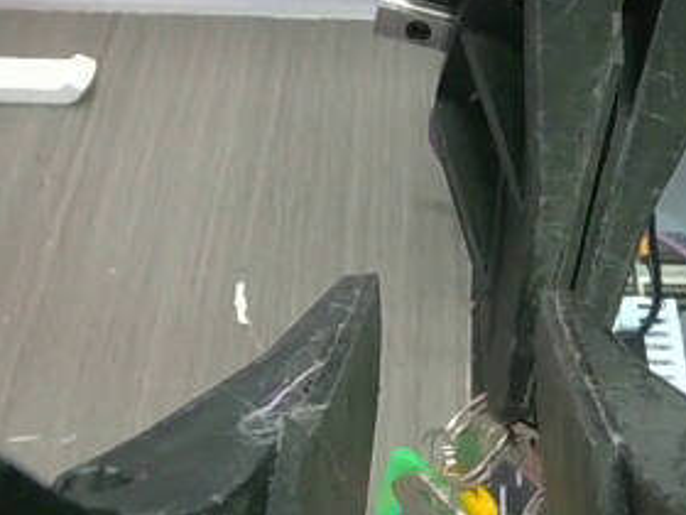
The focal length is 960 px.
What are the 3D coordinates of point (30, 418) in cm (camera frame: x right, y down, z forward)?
(-18.4, 9.5, 60.9)

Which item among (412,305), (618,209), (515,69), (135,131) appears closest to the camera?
(618,209)

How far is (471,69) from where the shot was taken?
0.186 metres

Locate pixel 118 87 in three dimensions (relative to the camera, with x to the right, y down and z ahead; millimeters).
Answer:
(-172, -133, 765)

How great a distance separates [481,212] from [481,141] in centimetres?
1.7

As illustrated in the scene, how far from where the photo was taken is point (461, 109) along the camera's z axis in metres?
0.204

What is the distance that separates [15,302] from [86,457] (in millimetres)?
126

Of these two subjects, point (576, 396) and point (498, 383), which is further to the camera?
point (498, 383)

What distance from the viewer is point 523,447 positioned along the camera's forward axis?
0.554 ft

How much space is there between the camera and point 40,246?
68.2 cm

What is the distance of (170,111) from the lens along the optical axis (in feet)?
2.448

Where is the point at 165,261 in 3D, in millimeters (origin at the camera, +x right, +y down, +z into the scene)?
(-117, 1, 668)

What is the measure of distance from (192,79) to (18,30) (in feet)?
0.525

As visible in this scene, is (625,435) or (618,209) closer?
(625,435)

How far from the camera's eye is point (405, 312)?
0.634 meters

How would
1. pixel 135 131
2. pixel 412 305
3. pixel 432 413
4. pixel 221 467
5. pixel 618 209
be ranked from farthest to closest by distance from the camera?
pixel 135 131
pixel 412 305
pixel 432 413
pixel 618 209
pixel 221 467

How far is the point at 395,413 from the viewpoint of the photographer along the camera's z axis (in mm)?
591

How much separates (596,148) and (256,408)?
83mm

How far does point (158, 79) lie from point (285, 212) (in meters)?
0.171

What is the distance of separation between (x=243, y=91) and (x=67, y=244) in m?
0.177

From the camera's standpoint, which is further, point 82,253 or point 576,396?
point 82,253

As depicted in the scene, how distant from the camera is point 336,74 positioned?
2.493 ft

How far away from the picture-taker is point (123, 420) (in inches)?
23.73
